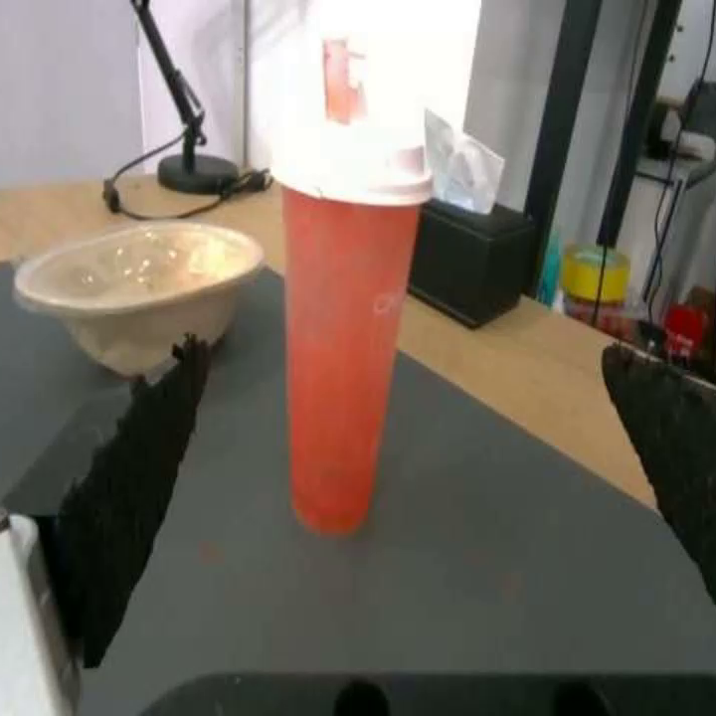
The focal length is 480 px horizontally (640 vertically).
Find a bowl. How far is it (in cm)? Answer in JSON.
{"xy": [144, 267], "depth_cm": 49.0}
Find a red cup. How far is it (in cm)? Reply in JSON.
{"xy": [349, 250], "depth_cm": 24.4}
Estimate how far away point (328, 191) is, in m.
0.23
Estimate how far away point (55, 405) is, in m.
0.41
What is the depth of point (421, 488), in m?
0.40
